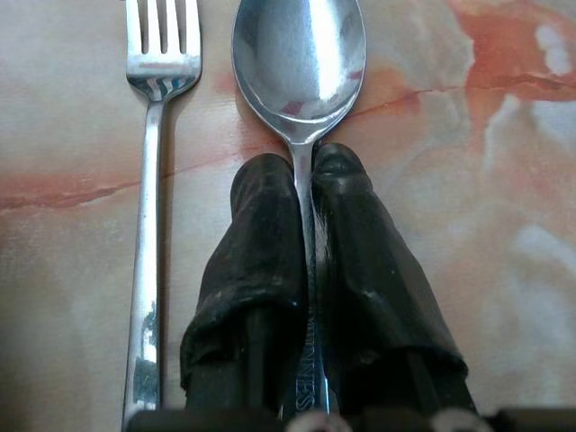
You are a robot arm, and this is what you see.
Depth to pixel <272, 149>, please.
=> Looks like 10.9 centimeters.
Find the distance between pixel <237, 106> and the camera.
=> 11.1 centimeters from the camera.
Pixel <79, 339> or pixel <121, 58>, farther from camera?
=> The farther one is pixel <121, 58>.
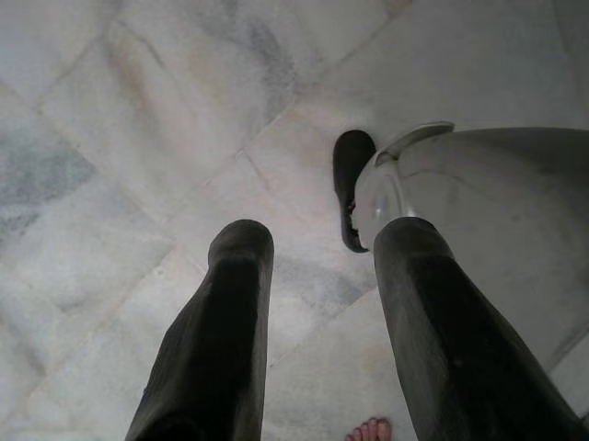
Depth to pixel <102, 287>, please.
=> Looks like 63.5 centimeters.
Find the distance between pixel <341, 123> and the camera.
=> 57.2 centimeters from the camera.
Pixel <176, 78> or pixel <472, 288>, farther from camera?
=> The farther one is pixel <176, 78>.
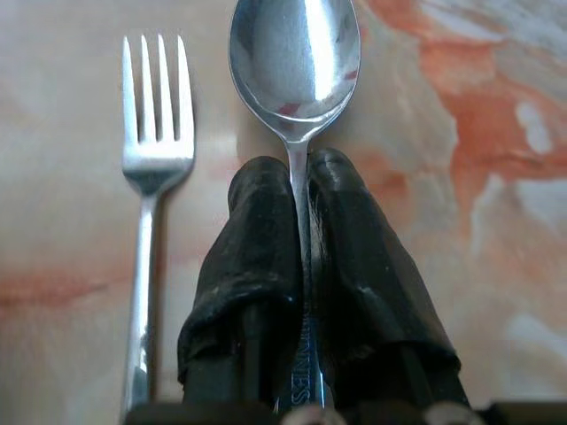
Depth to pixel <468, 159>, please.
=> Looks like 13.7 centimeters.
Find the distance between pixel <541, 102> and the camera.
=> 15.6 centimeters from the camera.
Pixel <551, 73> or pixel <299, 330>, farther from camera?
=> The farther one is pixel <551, 73>.
